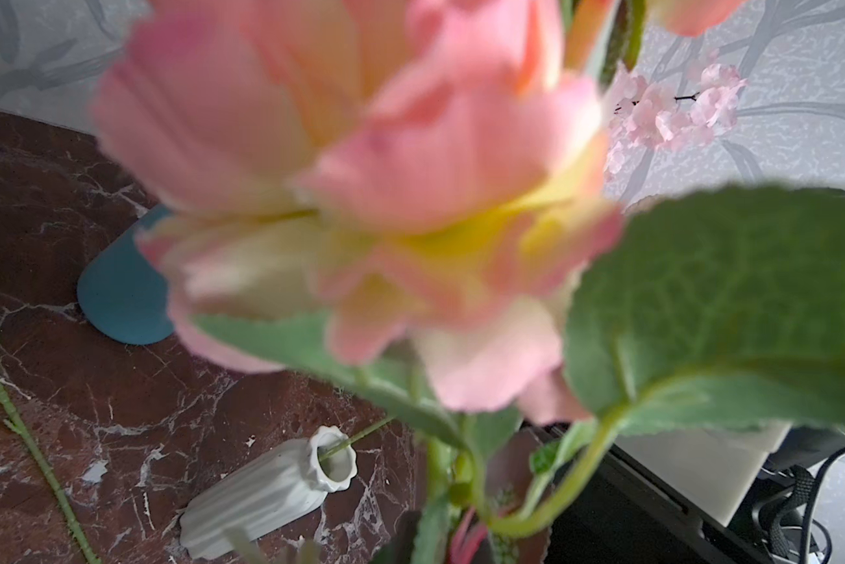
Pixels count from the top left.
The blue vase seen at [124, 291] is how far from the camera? The blue vase seen at [124, 291] sits about 412 mm away.
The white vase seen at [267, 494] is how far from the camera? The white vase seen at [267, 494] sits about 365 mm away.
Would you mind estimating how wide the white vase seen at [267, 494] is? Probably around 58 mm.
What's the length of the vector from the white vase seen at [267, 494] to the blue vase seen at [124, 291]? Roughly 226 mm in a straight line.
